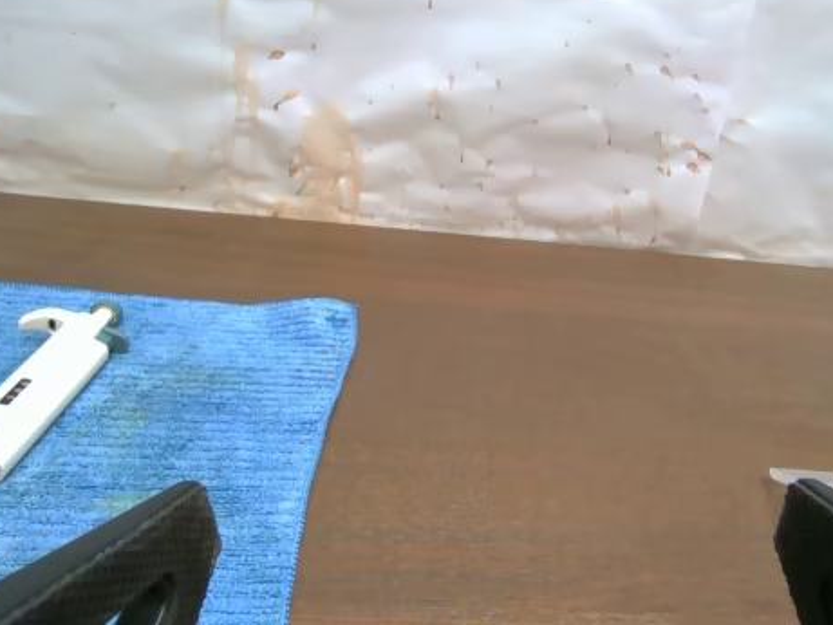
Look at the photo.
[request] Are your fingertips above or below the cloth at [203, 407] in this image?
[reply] below
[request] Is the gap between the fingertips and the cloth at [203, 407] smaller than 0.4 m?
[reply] yes
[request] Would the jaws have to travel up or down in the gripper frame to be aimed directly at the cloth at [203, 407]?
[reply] down
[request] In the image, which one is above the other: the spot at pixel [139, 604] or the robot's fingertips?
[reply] the robot's fingertips
